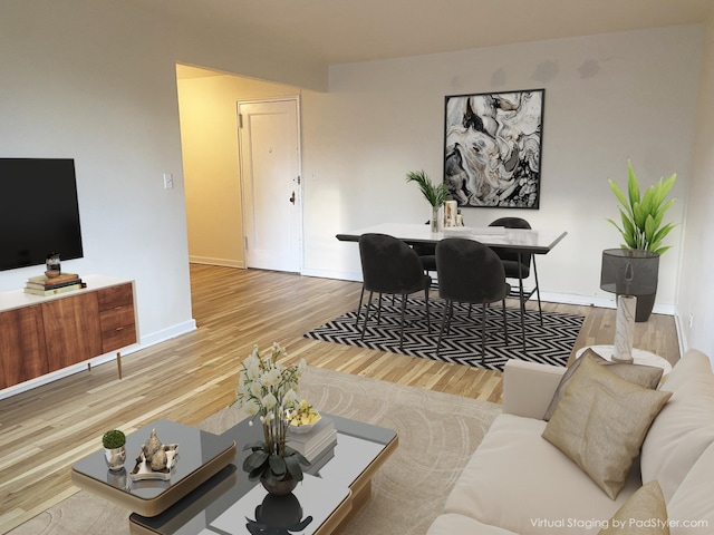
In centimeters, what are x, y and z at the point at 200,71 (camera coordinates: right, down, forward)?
(-187, -234, 640)

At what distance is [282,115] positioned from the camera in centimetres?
679

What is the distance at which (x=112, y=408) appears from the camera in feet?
10.6

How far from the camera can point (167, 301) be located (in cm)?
451

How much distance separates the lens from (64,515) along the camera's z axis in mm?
2232

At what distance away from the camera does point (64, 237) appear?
141 inches

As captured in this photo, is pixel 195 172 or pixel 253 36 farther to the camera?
pixel 195 172

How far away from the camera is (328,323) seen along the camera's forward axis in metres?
4.85

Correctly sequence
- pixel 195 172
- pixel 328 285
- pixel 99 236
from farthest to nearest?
pixel 195 172
pixel 328 285
pixel 99 236

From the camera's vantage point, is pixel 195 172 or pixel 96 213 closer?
pixel 96 213

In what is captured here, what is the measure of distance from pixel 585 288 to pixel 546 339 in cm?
139

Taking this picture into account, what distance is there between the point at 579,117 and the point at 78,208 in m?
4.48

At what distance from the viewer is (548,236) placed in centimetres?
436

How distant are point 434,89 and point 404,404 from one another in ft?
12.6

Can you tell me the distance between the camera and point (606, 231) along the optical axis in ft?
17.3

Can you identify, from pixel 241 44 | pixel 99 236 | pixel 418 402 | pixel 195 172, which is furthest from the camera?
pixel 195 172

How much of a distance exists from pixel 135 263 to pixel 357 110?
3.31 m

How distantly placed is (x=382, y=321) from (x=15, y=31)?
3.41 m

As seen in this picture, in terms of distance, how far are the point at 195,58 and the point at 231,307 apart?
2.38 m

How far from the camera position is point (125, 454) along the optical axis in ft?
6.45

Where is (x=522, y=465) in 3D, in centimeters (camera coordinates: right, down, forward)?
(55, 65, 176)

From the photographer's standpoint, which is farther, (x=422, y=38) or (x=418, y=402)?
(x=422, y=38)

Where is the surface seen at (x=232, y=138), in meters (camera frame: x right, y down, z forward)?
(-1.67, -1.73, 7.21)
